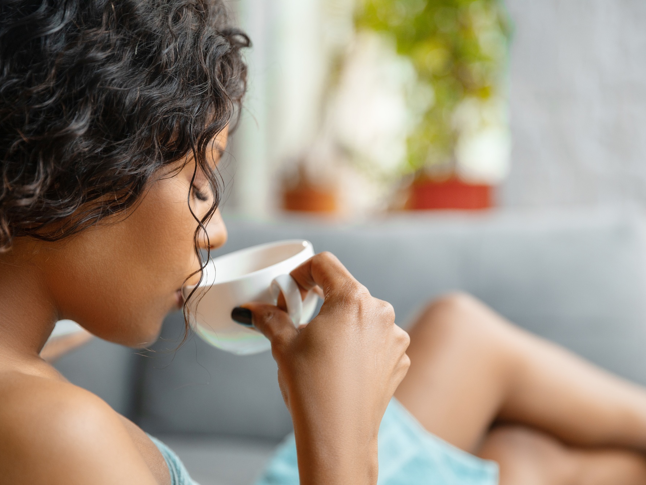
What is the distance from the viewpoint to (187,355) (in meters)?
1.24

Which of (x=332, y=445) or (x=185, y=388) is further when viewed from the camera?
(x=185, y=388)

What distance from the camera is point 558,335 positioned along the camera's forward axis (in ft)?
4.07

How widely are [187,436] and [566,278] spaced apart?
958 mm

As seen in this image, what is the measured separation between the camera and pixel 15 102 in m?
0.43

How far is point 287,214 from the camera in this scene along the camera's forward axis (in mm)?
2189

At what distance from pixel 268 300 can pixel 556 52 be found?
151 cm

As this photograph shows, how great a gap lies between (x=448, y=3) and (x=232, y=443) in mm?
1622

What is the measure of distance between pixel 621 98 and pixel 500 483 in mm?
1275

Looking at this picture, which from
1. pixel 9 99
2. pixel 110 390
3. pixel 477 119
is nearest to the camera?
pixel 9 99

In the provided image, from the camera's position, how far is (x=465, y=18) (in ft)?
6.31

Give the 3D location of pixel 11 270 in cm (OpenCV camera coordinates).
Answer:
(-29, 3, 50)

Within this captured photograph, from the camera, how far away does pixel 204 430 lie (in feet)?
4.02

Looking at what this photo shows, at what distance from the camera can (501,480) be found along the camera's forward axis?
937 millimetres

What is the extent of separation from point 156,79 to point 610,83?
1.61m

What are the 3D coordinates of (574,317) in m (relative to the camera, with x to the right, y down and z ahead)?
(0.58, 0.17, 1.24)

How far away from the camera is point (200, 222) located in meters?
0.54

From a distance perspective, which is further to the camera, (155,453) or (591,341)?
(591,341)

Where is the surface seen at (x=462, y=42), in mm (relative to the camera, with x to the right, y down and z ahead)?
(498, -711, 1901)

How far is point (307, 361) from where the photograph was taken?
0.51 m

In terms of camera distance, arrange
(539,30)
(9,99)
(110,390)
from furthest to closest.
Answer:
(539,30)
(110,390)
(9,99)

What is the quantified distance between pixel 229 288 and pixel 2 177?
0.27m
